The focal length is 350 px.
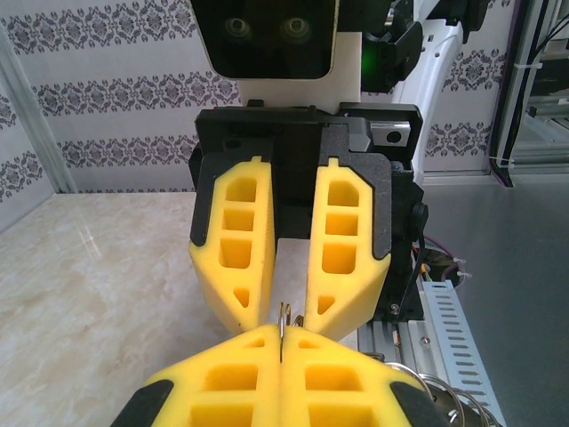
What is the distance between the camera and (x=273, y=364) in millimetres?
71

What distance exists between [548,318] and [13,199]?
1000 mm

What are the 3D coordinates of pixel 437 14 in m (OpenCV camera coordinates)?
(0.184, -0.232, 0.398)

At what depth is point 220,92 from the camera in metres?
0.724

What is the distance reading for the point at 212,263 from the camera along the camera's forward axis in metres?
0.113

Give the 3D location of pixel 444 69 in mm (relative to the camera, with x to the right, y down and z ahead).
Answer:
(190, -169, 398)

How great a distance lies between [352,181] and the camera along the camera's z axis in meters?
0.123

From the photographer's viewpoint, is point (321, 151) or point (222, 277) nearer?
point (222, 277)

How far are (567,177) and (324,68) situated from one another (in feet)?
2.553

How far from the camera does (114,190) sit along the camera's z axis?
2.960 feet

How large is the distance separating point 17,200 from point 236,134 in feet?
2.829

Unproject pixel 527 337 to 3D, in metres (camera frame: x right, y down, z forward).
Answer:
(0.282, 0.137, 0.391)

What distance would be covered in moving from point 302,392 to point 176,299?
1.542ft

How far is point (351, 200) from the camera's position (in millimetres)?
126

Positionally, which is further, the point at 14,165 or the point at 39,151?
the point at 39,151

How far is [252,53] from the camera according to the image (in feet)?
0.391

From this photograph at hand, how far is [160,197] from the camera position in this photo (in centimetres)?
77.0

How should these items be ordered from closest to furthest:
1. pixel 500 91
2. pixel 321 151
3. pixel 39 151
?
pixel 321 151 → pixel 500 91 → pixel 39 151

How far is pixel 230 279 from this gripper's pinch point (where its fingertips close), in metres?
0.027

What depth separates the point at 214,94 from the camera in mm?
729

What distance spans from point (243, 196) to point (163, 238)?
21.26 inches

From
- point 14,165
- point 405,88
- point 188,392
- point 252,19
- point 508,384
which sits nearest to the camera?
point 188,392

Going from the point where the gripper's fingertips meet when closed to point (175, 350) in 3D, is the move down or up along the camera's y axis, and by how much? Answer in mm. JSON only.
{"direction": "down", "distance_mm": 129}

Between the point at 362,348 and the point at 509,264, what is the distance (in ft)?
0.856

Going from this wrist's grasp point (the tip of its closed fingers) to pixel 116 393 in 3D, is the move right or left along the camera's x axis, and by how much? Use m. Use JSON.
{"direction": "left", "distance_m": 0.180}

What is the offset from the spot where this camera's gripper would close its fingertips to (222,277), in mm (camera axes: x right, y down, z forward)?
(-18, -15, 16)
